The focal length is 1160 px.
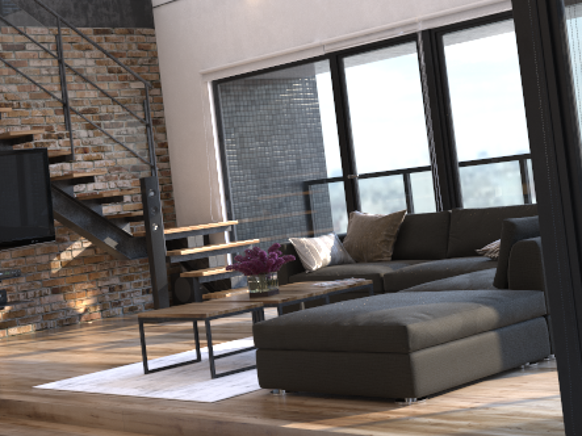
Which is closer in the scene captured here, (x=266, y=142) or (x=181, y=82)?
(x=266, y=142)

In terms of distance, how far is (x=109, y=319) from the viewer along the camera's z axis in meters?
10.4

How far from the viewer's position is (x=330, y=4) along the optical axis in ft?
31.0

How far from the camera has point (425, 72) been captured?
29.0 ft

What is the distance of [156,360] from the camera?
7.28 metres

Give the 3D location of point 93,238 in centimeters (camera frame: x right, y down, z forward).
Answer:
(-168, 17, 1001)

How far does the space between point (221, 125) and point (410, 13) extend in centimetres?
253

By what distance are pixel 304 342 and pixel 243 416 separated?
45 centimetres

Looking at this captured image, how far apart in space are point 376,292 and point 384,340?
2781mm

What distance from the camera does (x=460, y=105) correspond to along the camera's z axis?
8695mm

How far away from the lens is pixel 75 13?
1058cm

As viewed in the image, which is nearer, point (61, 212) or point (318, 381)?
point (318, 381)

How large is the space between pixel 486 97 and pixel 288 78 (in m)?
2.11

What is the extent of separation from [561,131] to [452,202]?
5.01 metres

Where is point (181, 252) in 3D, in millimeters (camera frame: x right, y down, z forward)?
(-911, 288, 9789)

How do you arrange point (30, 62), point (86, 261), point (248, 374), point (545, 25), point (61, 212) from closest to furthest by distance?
point (545, 25) → point (248, 374) → point (30, 62) → point (61, 212) → point (86, 261)

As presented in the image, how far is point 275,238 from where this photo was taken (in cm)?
1033

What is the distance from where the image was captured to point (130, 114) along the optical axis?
975 centimetres

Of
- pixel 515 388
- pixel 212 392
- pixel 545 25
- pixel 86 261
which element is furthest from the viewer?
pixel 86 261

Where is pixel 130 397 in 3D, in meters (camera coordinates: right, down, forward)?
(-0.82, 0.91, 6.02)

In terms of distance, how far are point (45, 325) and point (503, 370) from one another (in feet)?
18.5

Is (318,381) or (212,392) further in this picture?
(212,392)

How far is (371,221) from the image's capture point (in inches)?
335
